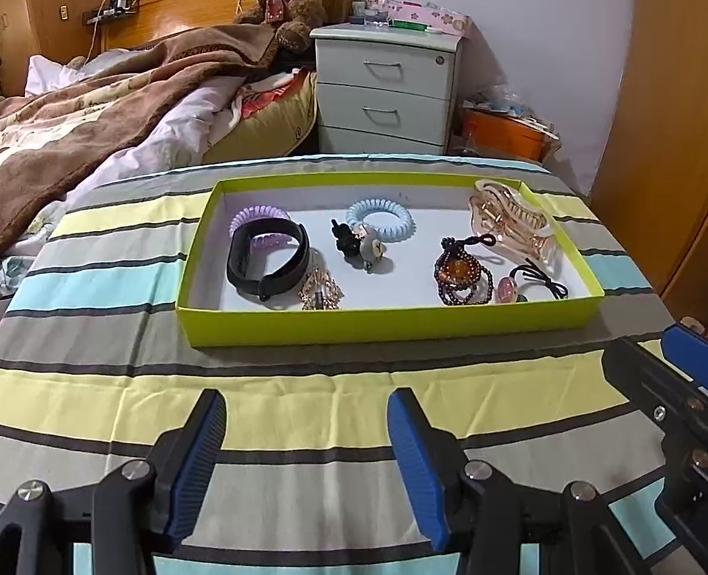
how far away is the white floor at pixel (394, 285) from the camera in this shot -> About 25.8 cm
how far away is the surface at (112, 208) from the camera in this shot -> About 32.3 cm
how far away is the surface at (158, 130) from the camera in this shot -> About 60.3 cm
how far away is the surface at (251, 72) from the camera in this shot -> About 91.4 cm
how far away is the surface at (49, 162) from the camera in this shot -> About 49.9 cm
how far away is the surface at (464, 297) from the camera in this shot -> About 25.3 cm
